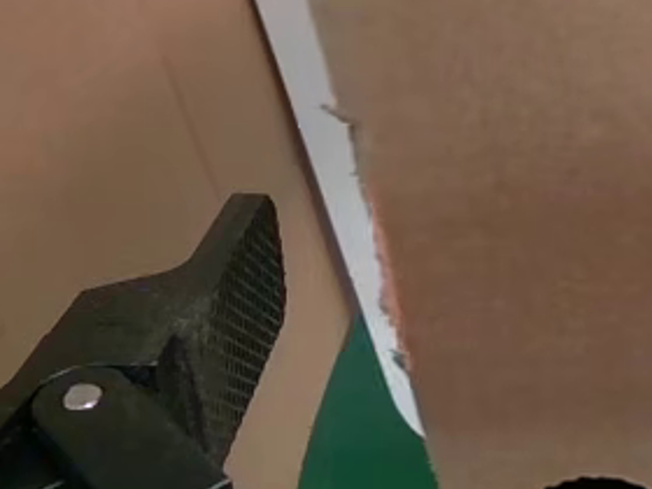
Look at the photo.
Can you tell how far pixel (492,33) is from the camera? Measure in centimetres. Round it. 10
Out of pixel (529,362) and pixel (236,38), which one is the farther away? pixel (236,38)
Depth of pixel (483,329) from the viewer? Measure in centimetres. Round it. 12
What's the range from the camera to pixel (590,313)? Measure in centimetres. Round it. 11
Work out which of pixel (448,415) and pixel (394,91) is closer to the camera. pixel (394,91)
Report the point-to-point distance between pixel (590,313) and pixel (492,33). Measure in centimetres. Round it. 4
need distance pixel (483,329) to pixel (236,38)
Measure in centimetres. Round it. 29
